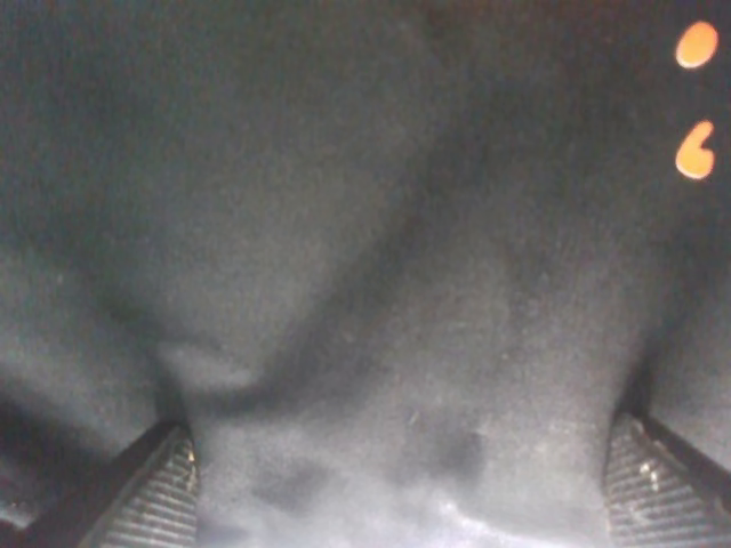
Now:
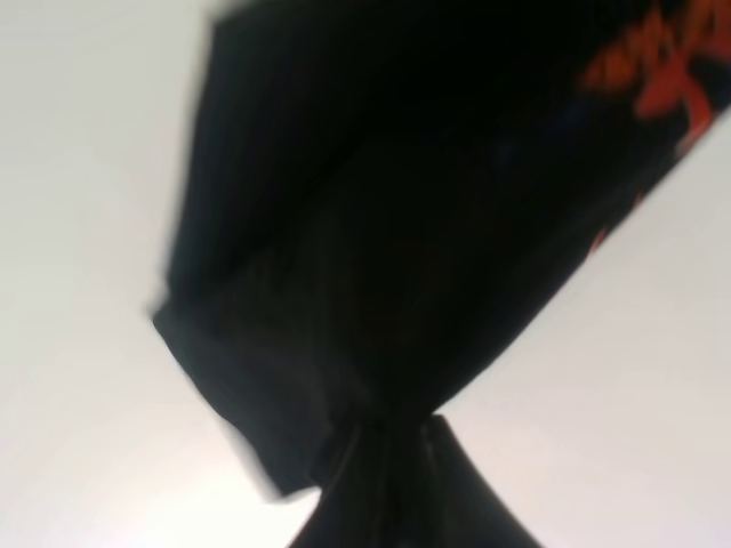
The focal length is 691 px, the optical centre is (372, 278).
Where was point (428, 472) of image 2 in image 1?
on the gripper
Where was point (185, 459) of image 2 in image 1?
out of view
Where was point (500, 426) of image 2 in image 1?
out of view
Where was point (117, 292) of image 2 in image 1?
out of view
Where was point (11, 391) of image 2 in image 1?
out of view
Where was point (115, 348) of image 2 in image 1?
out of view
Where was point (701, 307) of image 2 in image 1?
out of view
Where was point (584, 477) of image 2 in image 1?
out of view
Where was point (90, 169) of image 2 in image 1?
out of view
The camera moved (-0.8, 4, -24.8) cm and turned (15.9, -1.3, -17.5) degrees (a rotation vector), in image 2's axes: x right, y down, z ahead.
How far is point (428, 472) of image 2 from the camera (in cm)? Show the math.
In image 1: it moves with the camera, so can't triangulate
Depth ~ 9.9 cm
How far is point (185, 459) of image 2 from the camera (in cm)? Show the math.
In image 1: out of view, so can't triangulate
Depth ~ 38.3 cm
